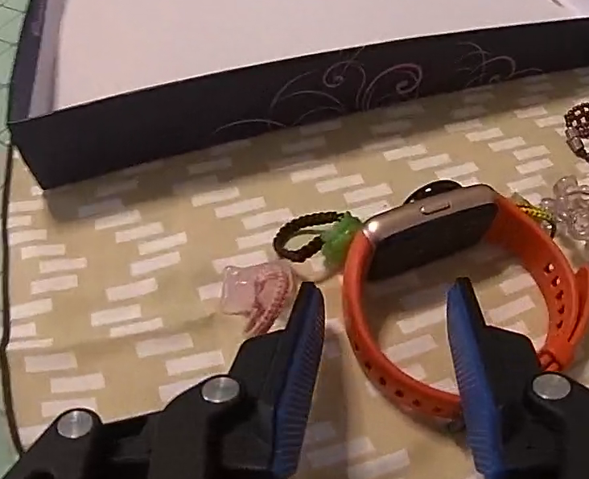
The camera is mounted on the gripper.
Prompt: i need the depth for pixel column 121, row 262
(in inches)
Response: 5.9in

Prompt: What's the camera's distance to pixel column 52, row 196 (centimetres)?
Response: 16.4cm

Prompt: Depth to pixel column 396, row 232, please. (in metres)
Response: 0.128m

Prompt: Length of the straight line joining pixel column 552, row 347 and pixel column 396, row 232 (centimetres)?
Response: 5.3cm

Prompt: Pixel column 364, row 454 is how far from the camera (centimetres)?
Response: 11.7cm

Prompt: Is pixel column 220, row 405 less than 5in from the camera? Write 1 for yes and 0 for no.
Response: 1

